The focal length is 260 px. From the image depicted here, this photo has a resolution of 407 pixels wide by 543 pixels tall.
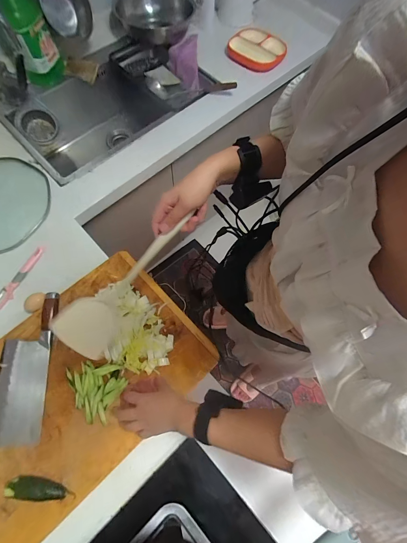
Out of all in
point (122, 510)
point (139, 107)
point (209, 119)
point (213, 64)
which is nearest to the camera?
point (122, 510)

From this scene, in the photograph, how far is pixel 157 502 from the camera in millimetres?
498

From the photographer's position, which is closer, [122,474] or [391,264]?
[391,264]

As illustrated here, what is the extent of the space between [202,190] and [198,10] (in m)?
0.924

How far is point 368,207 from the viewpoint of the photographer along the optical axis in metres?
0.223

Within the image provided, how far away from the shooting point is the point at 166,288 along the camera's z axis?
65.8 centimetres

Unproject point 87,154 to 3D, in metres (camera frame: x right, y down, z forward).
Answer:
(-0.481, -0.482, 1.076)

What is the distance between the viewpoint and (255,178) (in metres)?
0.428

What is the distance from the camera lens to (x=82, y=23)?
730mm

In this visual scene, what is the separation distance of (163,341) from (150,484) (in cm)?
26.9

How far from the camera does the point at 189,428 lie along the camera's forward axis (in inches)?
16.26

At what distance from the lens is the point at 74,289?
630 mm

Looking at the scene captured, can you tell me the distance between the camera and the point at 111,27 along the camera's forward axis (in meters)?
0.841

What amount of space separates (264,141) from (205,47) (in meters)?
0.833

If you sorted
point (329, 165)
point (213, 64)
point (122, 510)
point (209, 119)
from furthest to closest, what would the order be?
1. point (213, 64)
2. point (209, 119)
3. point (122, 510)
4. point (329, 165)

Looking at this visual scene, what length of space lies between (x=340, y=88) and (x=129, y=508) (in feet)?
2.336

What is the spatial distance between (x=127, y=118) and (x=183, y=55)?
1.066 feet

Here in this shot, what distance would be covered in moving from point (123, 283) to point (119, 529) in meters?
0.473

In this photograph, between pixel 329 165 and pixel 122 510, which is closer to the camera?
pixel 329 165

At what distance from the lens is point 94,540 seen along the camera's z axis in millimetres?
479

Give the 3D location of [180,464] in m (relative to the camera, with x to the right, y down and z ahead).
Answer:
(-0.046, 0.393, 0.530)

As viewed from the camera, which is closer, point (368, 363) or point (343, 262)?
point (368, 363)

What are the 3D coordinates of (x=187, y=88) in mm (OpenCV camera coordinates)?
(-58, -663, 943)
